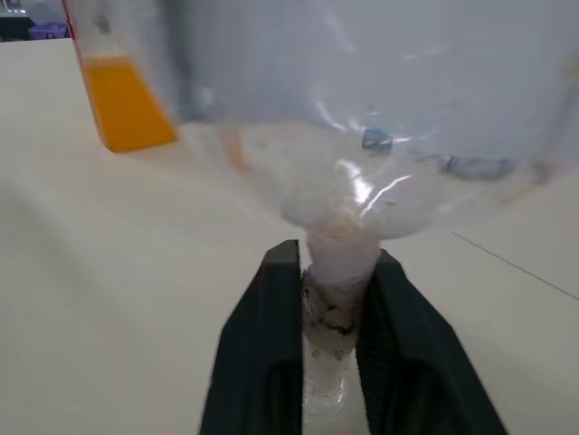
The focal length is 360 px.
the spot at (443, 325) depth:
0.07 m.
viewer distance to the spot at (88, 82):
0.23 m.
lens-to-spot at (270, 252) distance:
0.08 m.
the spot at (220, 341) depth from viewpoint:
0.06 m.
